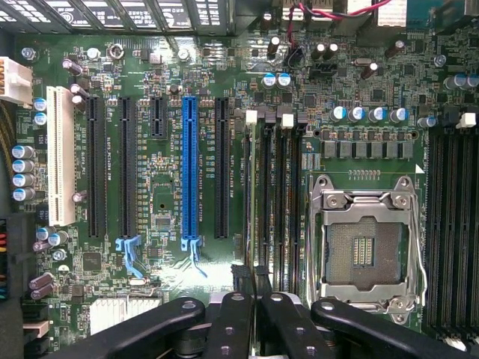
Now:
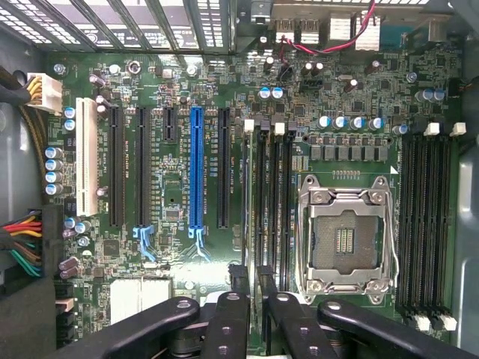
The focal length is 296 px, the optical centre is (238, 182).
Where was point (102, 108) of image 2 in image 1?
[79, 99]
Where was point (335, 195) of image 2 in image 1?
[352, 199]
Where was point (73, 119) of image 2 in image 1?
[44, 112]
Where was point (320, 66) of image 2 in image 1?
[334, 48]
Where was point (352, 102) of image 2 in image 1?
[370, 91]
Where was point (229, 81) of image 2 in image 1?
[227, 67]
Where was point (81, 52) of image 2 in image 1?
[54, 34]
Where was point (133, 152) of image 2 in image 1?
[116, 151]
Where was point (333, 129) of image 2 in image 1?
[349, 121]
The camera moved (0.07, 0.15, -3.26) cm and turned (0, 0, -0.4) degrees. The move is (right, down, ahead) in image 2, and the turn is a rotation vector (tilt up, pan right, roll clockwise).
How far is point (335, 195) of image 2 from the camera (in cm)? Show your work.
In image 1: (352, 199)
Lens distortion: small
Without the rotation = (352, 199) rotated by (0, 0, 0.4) degrees = (352, 200)
Disparity in x = 352 - 335 = 17 px
Pixels from centre = 352 - 238 = 114 px
Depth = (focal length × move right - pixels from centre × move ahead) / disparity = (296 × 0.07 - 114 × (-3.26)) / 17 = (20.72 - (-371.64)) / 17 = 392.36 / 17 = 23.1 cm
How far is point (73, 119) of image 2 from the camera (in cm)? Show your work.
In image 1: (44, 112)
Lens distortion: small
Without the rotation = (44, 112) rotated by (0, 0, 0.4) degrees = (44, 111)
Disparity in x = 44 - 73 = -29 px
Pixels from centre = 44 - 238 = -194 px
Depth = (focal length × move right - pixels from centre × move ahead) / disparity = (296 × 0.07 - (-194) × (-3.26)) / (-29) = (20.72 - 632.44) / (-29) = -611.72 / (-29) = 21.1 cm
